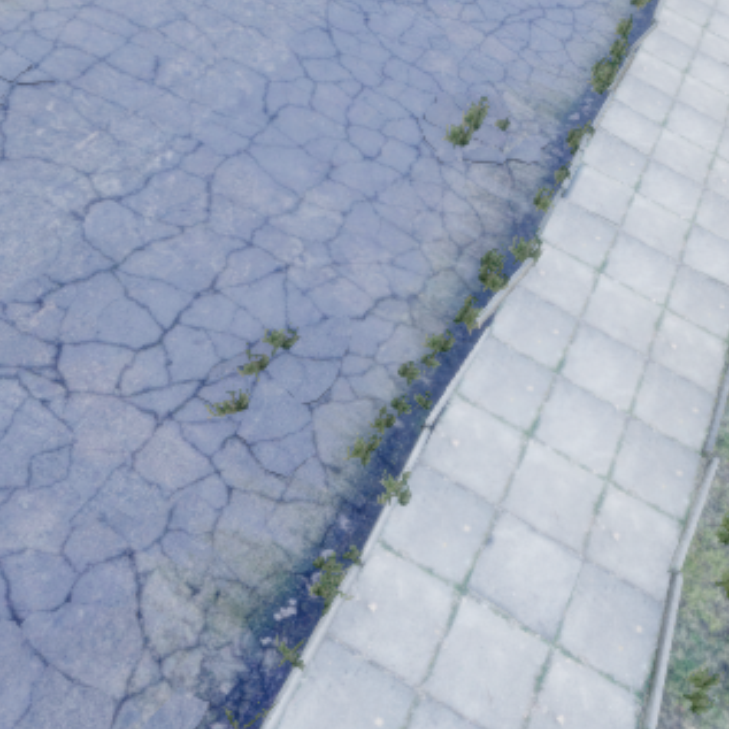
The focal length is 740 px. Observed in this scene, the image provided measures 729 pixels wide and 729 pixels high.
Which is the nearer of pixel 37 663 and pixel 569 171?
pixel 37 663

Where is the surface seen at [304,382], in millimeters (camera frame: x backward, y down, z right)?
(-8064, 178, -623)

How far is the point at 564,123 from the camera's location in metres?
11.6

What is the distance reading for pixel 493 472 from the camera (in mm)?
8007

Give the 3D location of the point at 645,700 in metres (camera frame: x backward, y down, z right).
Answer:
(-7.08, 3.21, 2.72)

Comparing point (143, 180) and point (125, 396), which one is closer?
point (125, 396)

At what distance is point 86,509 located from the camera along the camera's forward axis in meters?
6.96

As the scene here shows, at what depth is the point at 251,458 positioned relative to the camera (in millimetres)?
7530

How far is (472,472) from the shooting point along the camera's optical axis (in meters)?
7.96

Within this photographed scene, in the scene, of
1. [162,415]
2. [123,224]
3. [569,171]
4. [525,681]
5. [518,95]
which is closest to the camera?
[525,681]

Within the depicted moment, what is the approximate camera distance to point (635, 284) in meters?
10.0

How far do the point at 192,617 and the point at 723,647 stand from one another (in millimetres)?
5317

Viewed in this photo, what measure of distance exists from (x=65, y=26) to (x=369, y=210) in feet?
16.3

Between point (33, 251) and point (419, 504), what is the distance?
5.00 metres

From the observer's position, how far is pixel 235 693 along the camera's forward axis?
21.1 ft

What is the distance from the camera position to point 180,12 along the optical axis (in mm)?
10913

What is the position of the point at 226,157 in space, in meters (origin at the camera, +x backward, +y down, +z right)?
(-9.59, -2.72, -1.77)

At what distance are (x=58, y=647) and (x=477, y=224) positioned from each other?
6891 mm

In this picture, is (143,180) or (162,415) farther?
(143,180)

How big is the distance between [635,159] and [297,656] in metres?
9.18

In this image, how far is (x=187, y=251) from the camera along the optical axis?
8.68 metres

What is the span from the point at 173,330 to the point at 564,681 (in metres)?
5.32

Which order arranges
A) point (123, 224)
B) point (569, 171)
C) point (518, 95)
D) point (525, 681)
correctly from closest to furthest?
point (525, 681) < point (123, 224) < point (569, 171) < point (518, 95)
